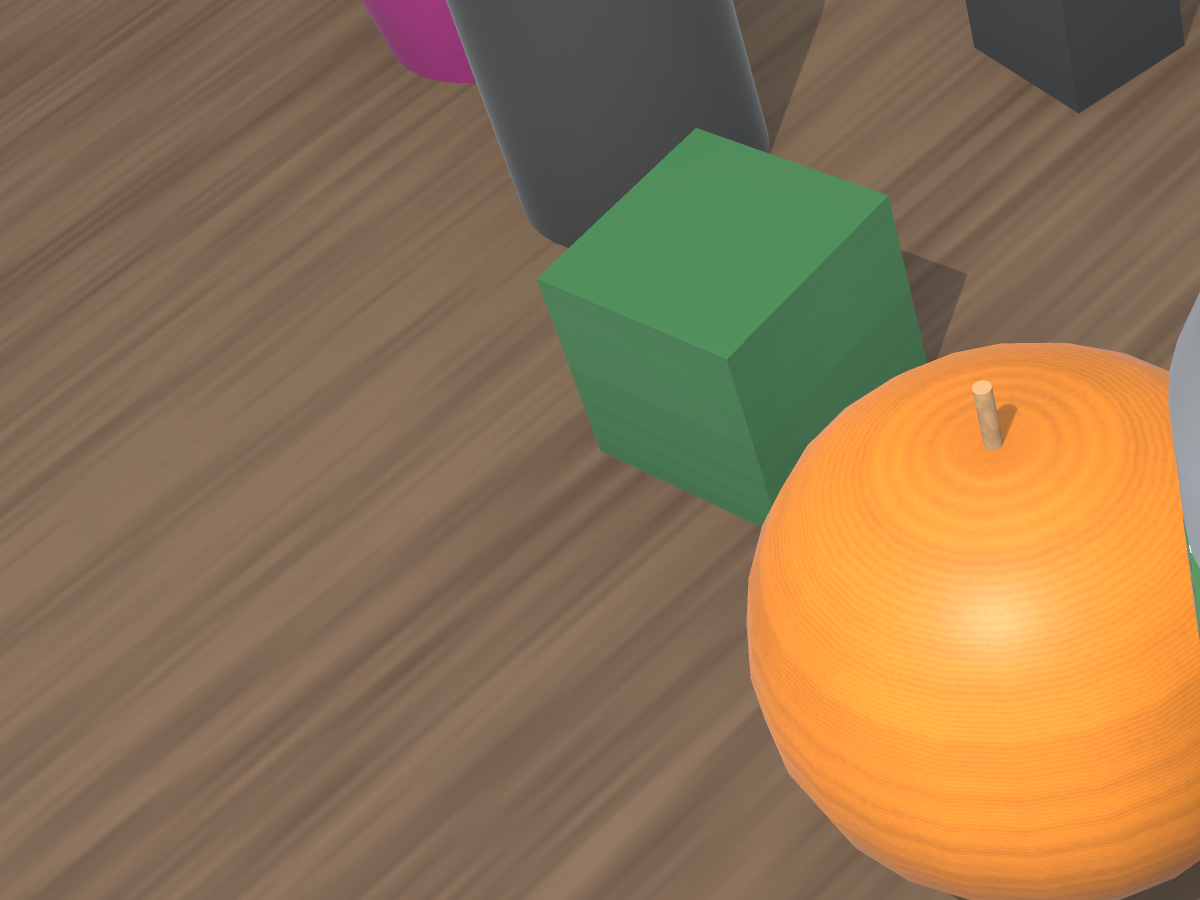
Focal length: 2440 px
How much distance separates the camera from the spot at (x=491, y=860)?
37.8 cm
i need the depth for the spot at (x=1090, y=125)
46.1 cm
quick check: the spot at (x=1115, y=469) or the block at (x=731, y=317) closer to cam?
The spot at (x=1115, y=469)
Given the spot at (x=682, y=26) and the spot at (x=1177, y=565), return the one farther from the camera.
The spot at (x=682, y=26)
Any idea how far the block at (x=731, y=317) is from the spot at (x=682, y=26)?
7.8 cm
